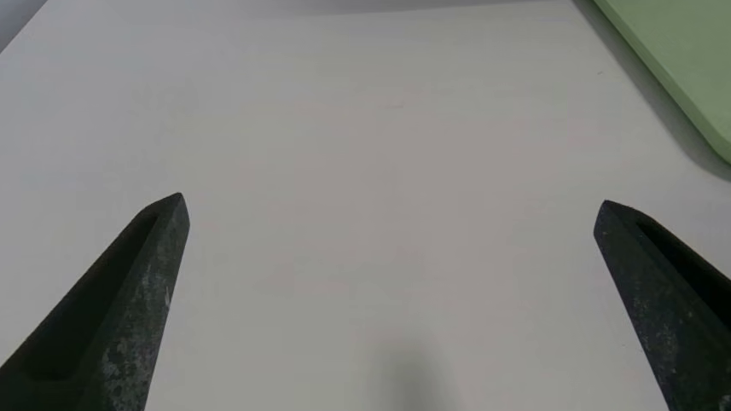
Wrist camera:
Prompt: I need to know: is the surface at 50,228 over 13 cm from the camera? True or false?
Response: true

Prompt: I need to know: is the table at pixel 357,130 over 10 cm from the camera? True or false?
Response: true

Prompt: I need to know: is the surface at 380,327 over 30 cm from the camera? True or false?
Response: false

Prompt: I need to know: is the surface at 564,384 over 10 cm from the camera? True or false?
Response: true

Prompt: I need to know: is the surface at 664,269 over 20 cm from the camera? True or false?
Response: false

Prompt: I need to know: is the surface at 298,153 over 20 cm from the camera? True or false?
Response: true

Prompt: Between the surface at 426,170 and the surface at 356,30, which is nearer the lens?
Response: the surface at 426,170

